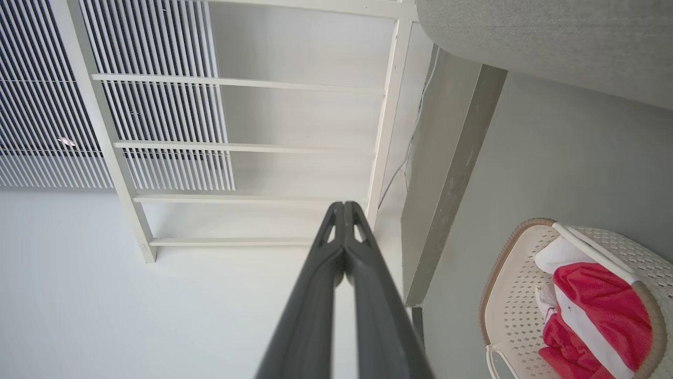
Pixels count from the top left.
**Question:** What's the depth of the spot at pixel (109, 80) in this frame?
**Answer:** The depth is 69.2 cm.

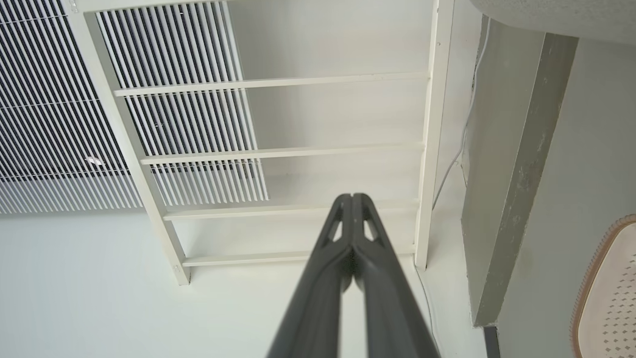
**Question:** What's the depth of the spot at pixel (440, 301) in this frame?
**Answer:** The depth is 99.1 cm.

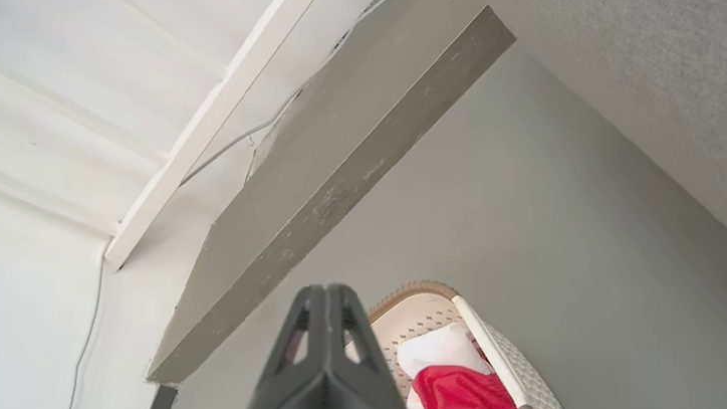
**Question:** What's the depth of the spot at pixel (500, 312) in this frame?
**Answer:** The depth is 54.0 cm.

